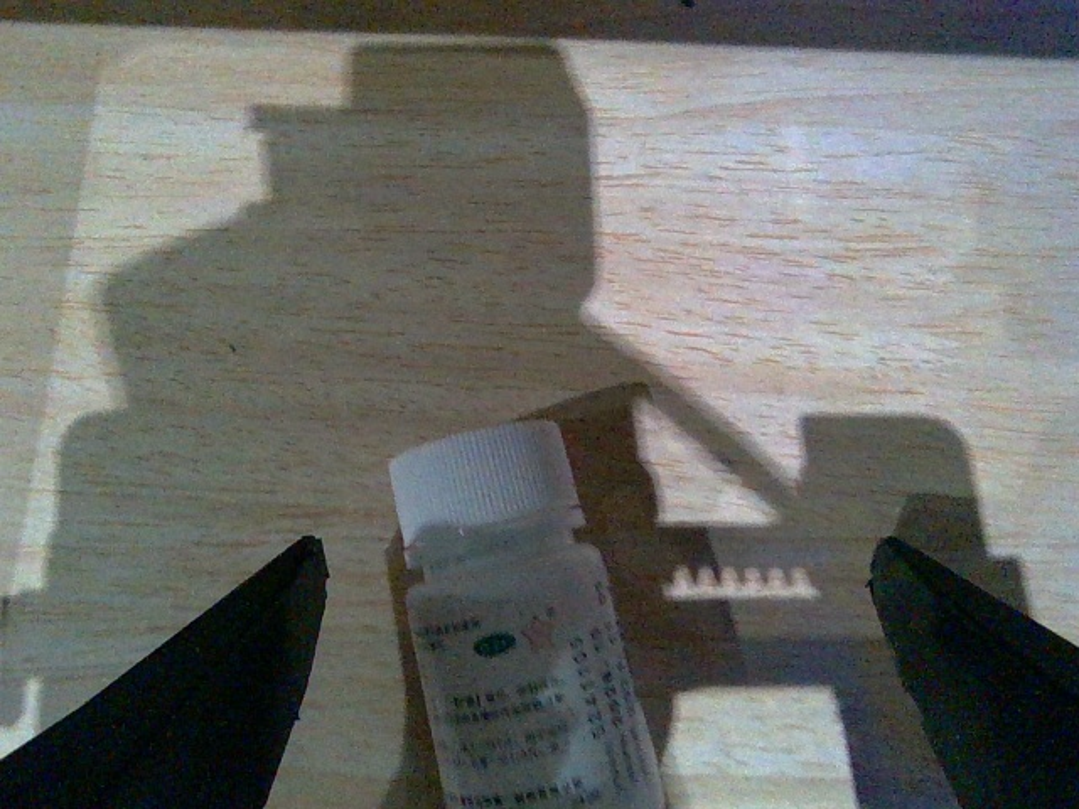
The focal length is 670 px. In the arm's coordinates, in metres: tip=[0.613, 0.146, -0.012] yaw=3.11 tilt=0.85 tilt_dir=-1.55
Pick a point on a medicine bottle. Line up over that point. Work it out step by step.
Medicine bottle: at (515, 666)
Spot straight below the gripper: (592, 563)
Gap right in the picture ≈ -0.011 m
Gap up in the picture ≈ -0.014 m
Picture right, in the arm's axes = (cos(yaw), sin(yaw)) = (cos(3.11), sin(3.11)) = (-1.000, 0.032)
Picture up, in the arm's axes = (-sin(yaw), cos(yaw)) = (-0.032, -1.000)
Move = gap right * picture right + gap up * picture up = -0.011 * (-1.000, 0.032) + (-0.014) * (-0.032, -1.000) = (0.011, 0.014) m
New position = tip + move = (0.613, 0.146) + (0.011, 0.014) = (0.624, 0.160) m
Distance to move = sqrt(0.011^2 + 0.014^2) = 0.018 m
Lined up before moving (within 0.02 m)? 0.018 < 0.02, so yes
